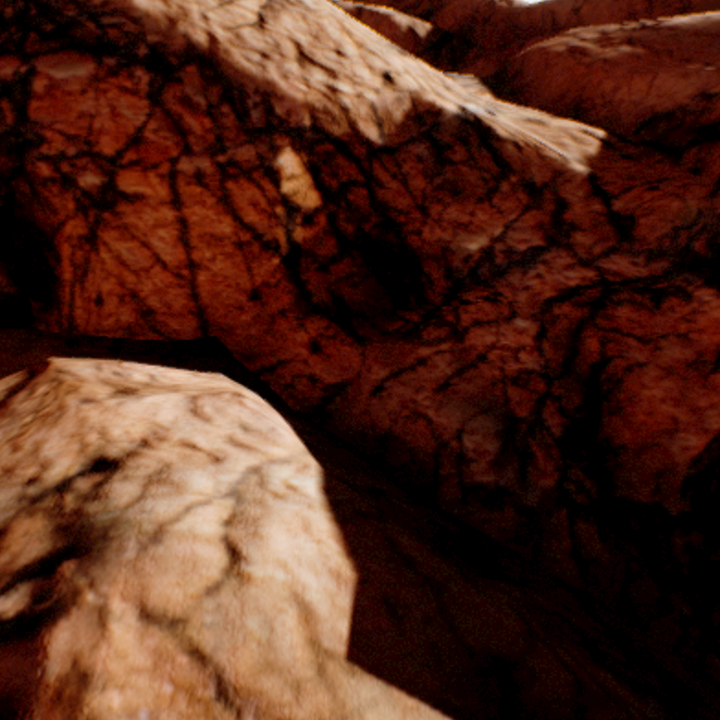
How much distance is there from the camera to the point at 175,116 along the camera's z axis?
817 centimetres

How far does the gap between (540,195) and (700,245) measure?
7.78ft

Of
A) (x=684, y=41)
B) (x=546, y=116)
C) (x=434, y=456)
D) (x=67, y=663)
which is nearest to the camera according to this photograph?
(x=67, y=663)

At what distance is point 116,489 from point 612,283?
720cm

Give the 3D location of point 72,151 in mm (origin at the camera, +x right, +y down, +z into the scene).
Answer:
(-4036, -2938, 8038)

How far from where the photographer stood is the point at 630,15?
16.9 metres

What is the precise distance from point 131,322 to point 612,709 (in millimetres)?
7269

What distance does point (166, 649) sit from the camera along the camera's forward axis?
4018mm

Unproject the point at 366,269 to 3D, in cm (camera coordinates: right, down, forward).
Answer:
(9, -145, 920)

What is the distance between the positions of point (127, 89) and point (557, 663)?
8.62 meters

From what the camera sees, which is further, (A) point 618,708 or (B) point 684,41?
(B) point 684,41

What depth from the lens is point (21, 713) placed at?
3.64 metres

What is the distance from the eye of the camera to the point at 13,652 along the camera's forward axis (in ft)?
12.8

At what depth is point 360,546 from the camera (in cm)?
505

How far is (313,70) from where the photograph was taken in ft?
28.9

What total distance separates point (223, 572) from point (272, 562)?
383 millimetres

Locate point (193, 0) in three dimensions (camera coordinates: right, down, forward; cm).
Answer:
(-259, -560, 882)

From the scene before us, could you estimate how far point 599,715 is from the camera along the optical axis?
14.9 feet

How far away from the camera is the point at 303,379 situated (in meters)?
8.58

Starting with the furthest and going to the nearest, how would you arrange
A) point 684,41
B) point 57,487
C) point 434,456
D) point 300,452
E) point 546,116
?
1. point 684,41
2. point 546,116
3. point 434,456
4. point 300,452
5. point 57,487

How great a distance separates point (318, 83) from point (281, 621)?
745 cm

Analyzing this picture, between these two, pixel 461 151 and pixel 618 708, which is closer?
pixel 618 708

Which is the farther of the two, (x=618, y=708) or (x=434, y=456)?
(x=434, y=456)
